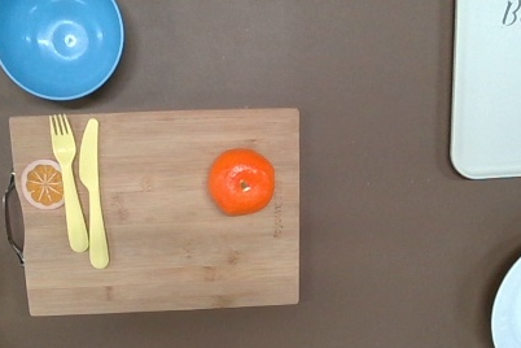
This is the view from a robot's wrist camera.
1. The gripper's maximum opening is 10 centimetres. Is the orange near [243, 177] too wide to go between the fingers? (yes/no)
no
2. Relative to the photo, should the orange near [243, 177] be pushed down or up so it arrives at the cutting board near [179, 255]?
down
